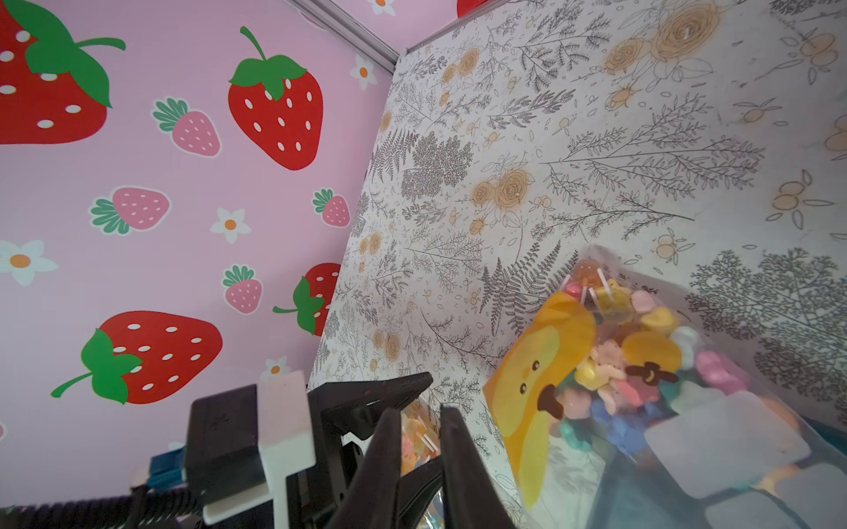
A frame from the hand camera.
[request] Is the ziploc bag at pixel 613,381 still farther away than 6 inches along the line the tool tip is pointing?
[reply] Nope.
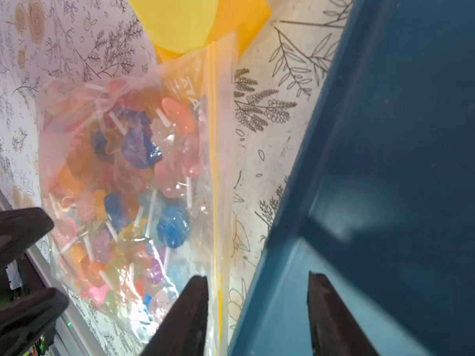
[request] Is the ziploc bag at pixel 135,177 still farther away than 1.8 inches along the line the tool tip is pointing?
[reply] Yep.
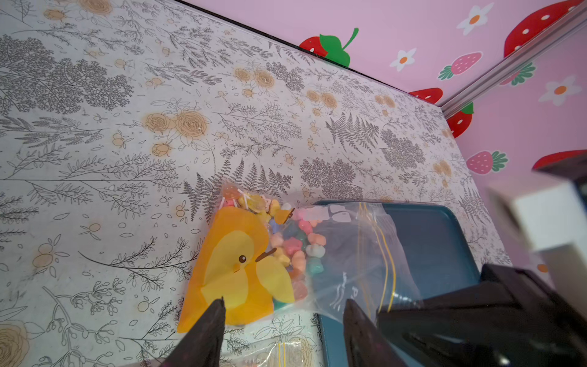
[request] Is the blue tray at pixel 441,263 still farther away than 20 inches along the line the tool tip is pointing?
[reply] Nope.
